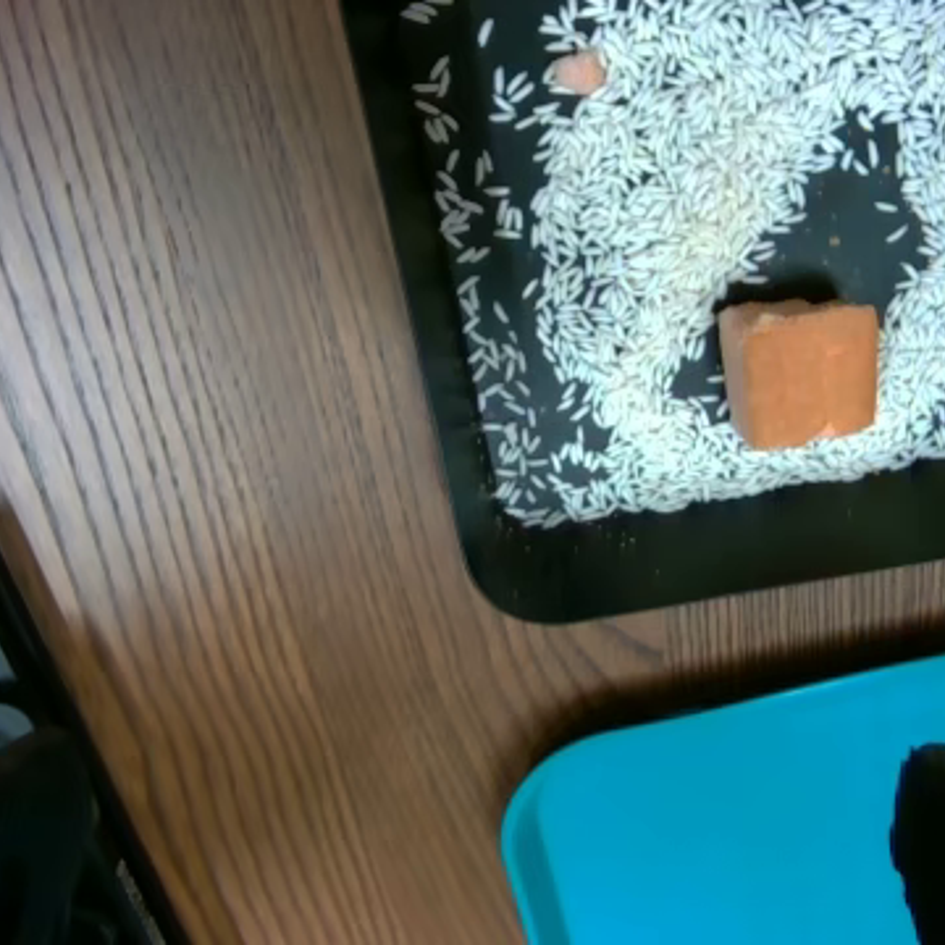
the small orange food cube at (796,345) span across	1.5 inches
